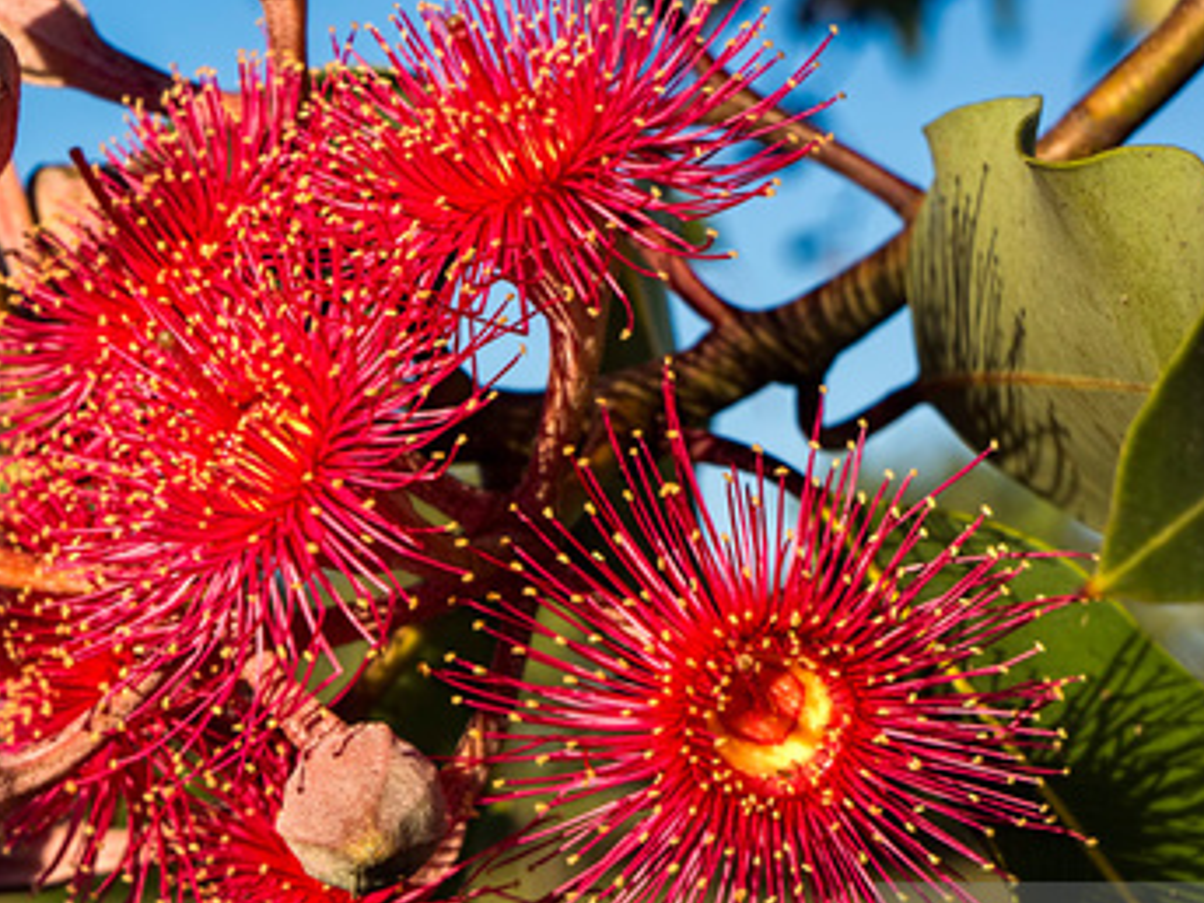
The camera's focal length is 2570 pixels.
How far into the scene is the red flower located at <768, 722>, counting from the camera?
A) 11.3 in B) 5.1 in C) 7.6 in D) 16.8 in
C
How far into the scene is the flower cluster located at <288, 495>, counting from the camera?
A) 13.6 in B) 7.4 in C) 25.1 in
B
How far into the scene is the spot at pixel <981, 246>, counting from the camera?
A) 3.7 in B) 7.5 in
B
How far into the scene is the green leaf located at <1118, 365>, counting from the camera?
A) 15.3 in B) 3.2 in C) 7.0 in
C
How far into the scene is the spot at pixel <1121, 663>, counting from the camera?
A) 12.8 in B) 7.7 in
B
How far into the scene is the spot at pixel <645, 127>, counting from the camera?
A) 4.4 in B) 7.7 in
B
